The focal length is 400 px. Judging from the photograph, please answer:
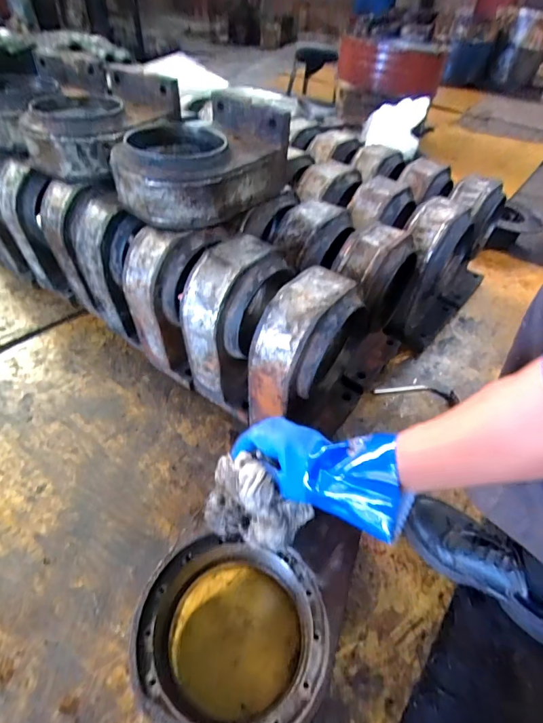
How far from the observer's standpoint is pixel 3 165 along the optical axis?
0.910 meters

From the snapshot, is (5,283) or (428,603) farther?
(5,283)

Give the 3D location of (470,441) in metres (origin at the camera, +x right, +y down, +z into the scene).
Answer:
(0.189, 0.076, 0.377)

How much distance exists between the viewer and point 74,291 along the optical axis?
0.995 metres

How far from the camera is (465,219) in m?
0.950

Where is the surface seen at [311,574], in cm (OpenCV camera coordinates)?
(4.9, 26.3, 48.9)

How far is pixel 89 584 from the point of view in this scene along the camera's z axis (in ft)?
1.884

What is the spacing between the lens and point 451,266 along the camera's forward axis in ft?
3.372

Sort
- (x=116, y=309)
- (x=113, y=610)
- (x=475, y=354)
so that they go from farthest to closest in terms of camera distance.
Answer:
(x=475, y=354)
(x=116, y=309)
(x=113, y=610)

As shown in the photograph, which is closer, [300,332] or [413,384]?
[300,332]

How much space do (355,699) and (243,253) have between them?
65.8 centimetres

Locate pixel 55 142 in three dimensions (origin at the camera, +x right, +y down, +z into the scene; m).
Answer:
(-0.415, -0.420, 0.761)

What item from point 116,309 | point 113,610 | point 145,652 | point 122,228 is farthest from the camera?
point 116,309

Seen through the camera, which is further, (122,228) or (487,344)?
(487,344)

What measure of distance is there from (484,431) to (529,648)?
16.89 inches

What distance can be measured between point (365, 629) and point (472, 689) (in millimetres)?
148

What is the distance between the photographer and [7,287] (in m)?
1.085

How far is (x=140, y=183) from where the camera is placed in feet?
2.178

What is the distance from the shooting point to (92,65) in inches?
40.28

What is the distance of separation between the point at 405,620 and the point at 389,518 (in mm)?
274

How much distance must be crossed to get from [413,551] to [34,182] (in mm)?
1051

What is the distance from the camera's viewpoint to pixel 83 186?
2.739 feet

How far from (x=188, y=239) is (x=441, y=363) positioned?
0.697m
